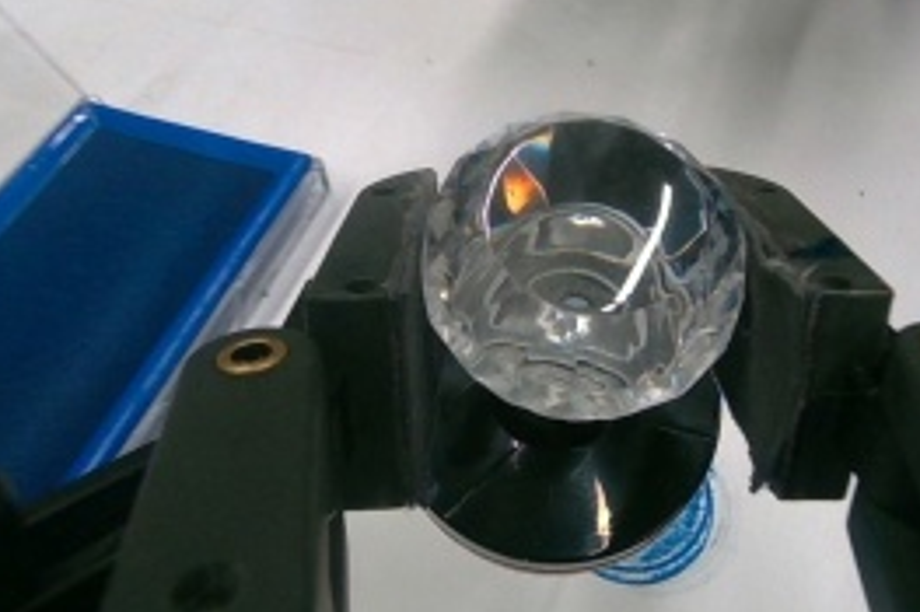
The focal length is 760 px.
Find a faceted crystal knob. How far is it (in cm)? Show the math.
Position in the image: (582, 264)
Endpoints: (425, 267), (743, 267)
Size in the image = 743 - 425 = 318 px
Physical size ~ 3.2 cm
Depth = focal length * physical size / size in the image = 760 * 3.2 / 318 = 7.6 cm
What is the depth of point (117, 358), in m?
0.191
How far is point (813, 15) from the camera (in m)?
0.287
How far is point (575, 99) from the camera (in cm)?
26.3
